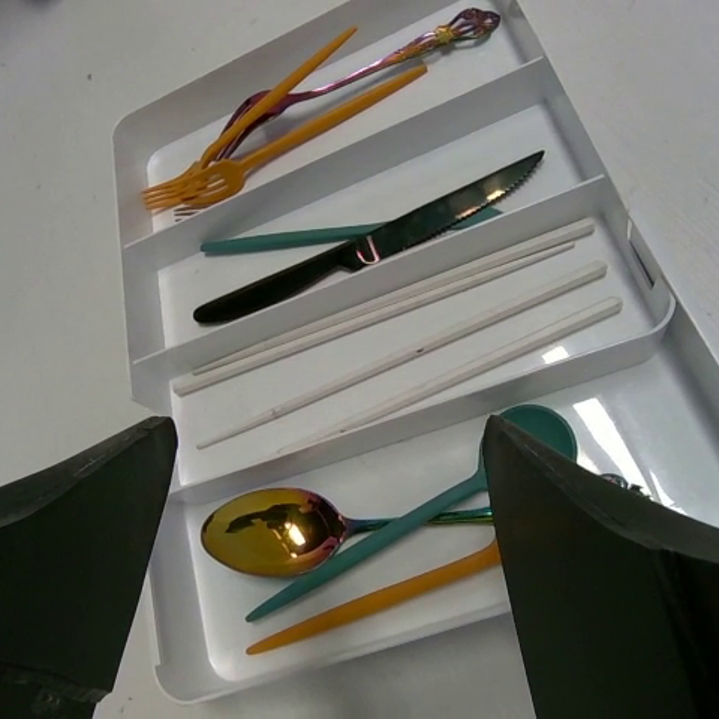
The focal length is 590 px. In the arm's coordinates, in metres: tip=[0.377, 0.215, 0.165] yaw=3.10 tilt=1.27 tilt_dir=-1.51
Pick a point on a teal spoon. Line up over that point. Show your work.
Teal spoon: at (542, 423)
Where the gripper would land: (434, 507)
Offset right in the image ≈ 0.053 m
Offset up in the image ≈ 0.033 m
Image right, in the arm's axes = (cos(yaw), sin(yaw)) = (cos(3.10), sin(3.10)) = (-0.999, 0.042)
Image up, in the arm's axes = (-sin(yaw), cos(yaw)) = (-0.042, -0.999)
Move = offset right × image right + offset up × image up = 0.053 × (-0.999, 0.042) + 0.033 × (-0.042, -0.999) = (-0.054, -0.031) m
New position = tip + move = (0.377, 0.215) + (-0.054, -0.031) = (0.323, 0.184) m
Distance to move = √((-0.054)² + (-0.031)²) = 0.062 m
Lined up before the move (within 0.02 m)? 0.062 ≥ 0.02, so no
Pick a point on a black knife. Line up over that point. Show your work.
Black knife: at (433, 217)
Where the gripper would land: (434, 507)
Offset right in the image ≈ 0.008 m
Offset up in the image ≈ 0.153 m
Image right, in the arm's axes = (cos(yaw), sin(yaw)) = (cos(3.10), sin(3.10)) = (-0.999, 0.042)
Image up, in the arm's axes = (-sin(yaw), cos(yaw)) = (-0.042, -0.999)
Move = offset right × image right + offset up × image up = 0.008 × (-0.999, 0.042) + 0.153 × (-0.042, -0.999) = (-0.014, -0.153) m
New position = tip + move = (0.377, 0.215) + (-0.014, -0.153) = (0.363, 0.062) m
Distance to move = √((-0.014)² + (-0.153)²) = 0.154 m
Lined up before the move (within 0.02 m)? 0.154 ≥ 0.02, so no
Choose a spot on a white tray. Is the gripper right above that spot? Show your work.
White tray: at (646, 397)
Where the gripper would land: (434, 507)
Offset right in the image ≈ 0.098 m
Offset up in the image ≈ 0.043 m
Image right, in the arm's axes = (cos(yaw), sin(yaw)) = (cos(3.10), sin(3.10)) = (-0.999, 0.042)
Image up, in the arm's axes = (-sin(yaw), cos(yaw)) = (-0.042, -0.999)
Move = offset right × image right + offset up × image up = 0.098 × (-0.999, 0.042) + 0.043 × (-0.042, -0.999) = (-0.100, -0.039) m
New position = tip + move = (0.377, 0.215) + (-0.100, -0.039) = (0.277, 0.176) m
Distance to move = √((-0.100)² + (-0.039)²) = 0.107 m
Lined up (within 0.02 m)? 0.107 ≥ 0.02, so no
